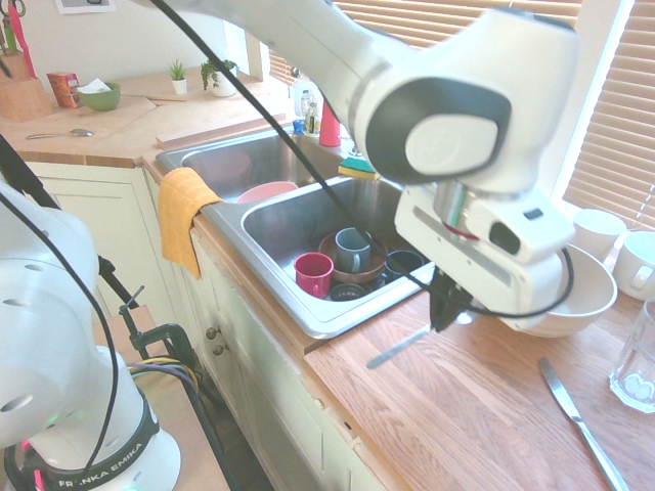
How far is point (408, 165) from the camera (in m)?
0.297
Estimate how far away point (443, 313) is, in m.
0.481
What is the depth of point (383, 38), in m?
0.358
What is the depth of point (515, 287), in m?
0.368
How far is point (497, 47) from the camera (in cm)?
28.5
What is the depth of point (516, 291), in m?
0.368
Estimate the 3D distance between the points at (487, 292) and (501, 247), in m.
0.067
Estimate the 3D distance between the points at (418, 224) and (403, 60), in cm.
20.8
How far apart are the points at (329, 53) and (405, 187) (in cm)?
17.6
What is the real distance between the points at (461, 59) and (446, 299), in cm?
27.0
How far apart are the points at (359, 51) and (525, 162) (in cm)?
17.0
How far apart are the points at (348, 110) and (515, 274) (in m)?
0.206
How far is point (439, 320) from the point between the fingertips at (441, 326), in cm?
2.2
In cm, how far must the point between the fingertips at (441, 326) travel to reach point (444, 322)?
2.8
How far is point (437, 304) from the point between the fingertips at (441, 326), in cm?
4.1
